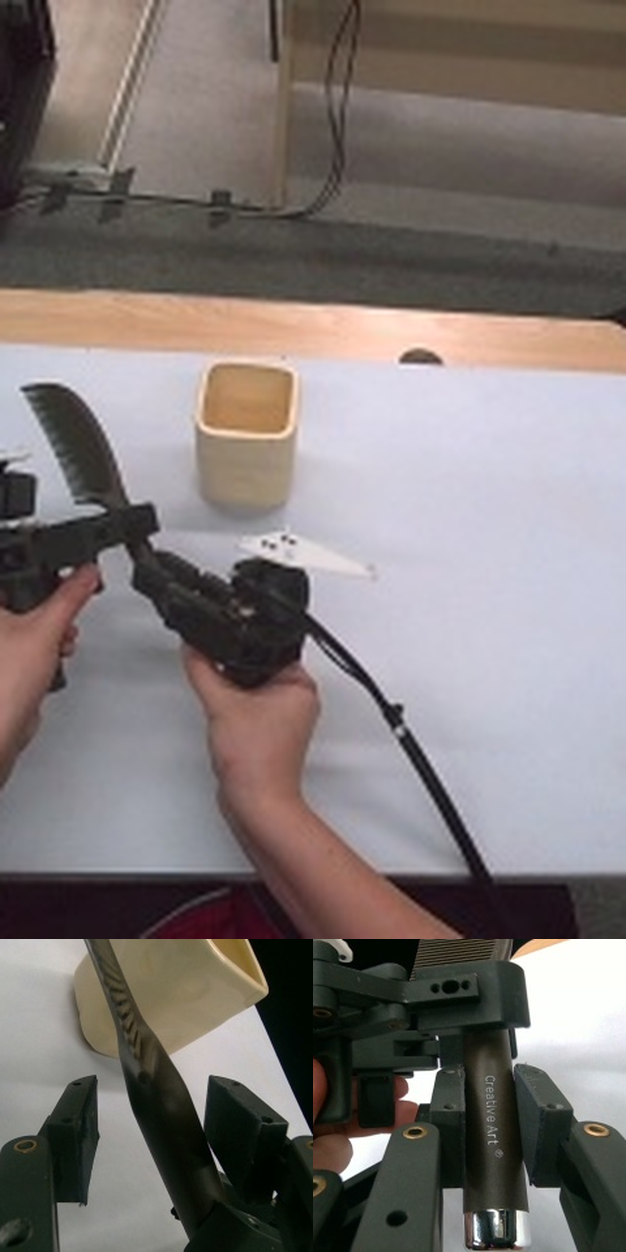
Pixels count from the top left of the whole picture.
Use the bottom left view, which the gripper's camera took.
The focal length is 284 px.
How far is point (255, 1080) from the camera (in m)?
0.424
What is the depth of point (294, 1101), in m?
0.508
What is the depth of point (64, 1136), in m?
0.077
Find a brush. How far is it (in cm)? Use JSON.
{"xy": [161, 1115], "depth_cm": 8.8}
